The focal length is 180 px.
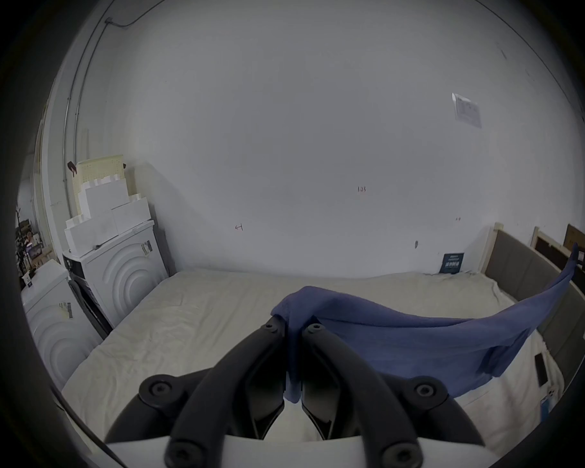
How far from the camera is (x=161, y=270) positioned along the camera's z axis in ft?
3.31

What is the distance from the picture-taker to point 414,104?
597mm

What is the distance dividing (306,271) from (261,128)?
0.79 m

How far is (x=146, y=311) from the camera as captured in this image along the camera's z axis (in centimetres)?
64.7

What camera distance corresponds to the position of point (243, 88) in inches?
27.82

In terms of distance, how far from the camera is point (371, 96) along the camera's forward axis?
2.077ft

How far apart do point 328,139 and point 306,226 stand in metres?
0.43

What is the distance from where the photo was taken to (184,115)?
794 mm

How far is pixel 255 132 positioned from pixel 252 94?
0.20 meters

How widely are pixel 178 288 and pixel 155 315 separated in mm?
229

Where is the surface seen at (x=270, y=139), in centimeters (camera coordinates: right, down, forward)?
(-10.4, -45.0, 79.0)

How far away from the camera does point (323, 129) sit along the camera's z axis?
73.5 cm

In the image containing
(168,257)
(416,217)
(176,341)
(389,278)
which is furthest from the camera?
(168,257)

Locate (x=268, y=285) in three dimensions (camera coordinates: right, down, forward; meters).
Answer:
(-0.125, 0.261, 0.901)

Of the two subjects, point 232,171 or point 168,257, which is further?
point 168,257

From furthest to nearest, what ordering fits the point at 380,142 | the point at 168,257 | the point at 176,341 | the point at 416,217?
the point at 168,257 > the point at 416,217 > the point at 380,142 > the point at 176,341

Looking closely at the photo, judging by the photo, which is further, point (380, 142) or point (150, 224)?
point (150, 224)

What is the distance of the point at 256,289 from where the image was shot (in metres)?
0.86

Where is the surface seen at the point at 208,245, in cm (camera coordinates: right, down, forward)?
(-52.7, 6.9, 106.6)

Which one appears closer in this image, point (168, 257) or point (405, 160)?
point (405, 160)

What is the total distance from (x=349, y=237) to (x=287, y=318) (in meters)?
0.85

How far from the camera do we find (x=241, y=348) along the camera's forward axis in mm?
69

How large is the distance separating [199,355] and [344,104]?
3.829 feet
